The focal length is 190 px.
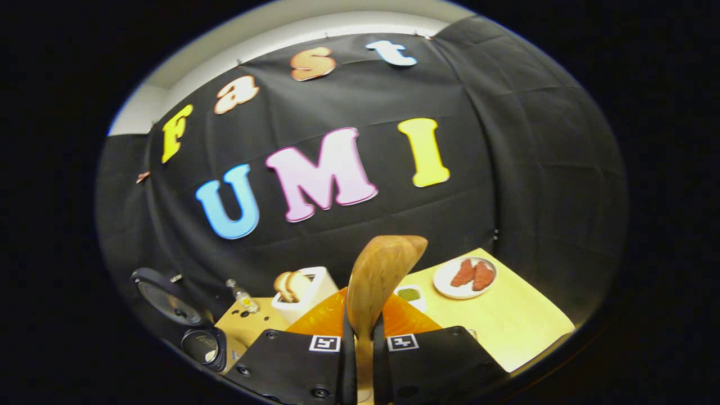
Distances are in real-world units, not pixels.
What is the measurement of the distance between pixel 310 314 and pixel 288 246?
0.642 meters

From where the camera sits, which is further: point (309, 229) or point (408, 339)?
point (309, 229)

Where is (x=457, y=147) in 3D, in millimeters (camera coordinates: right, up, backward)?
(428, 298, -670)

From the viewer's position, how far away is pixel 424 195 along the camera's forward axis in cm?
68.7

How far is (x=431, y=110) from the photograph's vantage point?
0.641 metres

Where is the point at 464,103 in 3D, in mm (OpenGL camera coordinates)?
(521, 590, -644)

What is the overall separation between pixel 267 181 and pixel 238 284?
2.026 feet

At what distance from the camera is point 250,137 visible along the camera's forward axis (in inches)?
23.83

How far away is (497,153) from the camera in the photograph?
0.627 meters

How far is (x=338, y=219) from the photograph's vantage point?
2.196ft

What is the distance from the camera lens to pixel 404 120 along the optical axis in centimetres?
64.1

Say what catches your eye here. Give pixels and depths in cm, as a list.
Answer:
- small bottle (243, 297): 49.2 cm
- wooden spoon (379, 275): 8.0 cm

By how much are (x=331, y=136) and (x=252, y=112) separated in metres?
0.414

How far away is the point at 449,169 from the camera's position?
681 mm

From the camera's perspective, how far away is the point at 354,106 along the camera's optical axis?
618 mm

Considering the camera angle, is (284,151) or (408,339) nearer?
(408,339)

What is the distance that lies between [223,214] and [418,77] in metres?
1.154

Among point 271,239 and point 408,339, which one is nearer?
point 408,339
